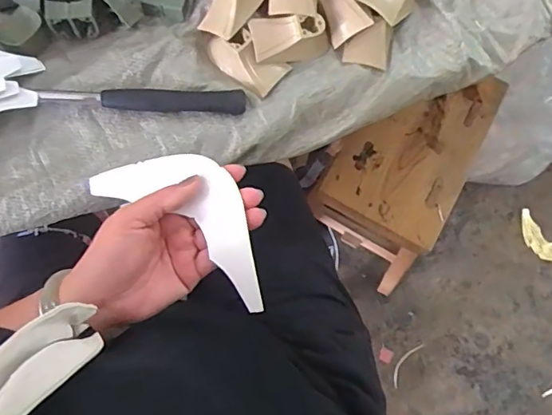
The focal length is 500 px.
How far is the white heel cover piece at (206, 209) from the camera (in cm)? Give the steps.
Endpoints: (89, 179), (264, 309)
Real size ≈ 16.2 cm
Size in pixels = √((264 - 89)² + (309 - 179)²) = 218 px
Distance from the camera = focal length × real size / size in pixels = 500 × 16.2 / 218 = 37.2 cm
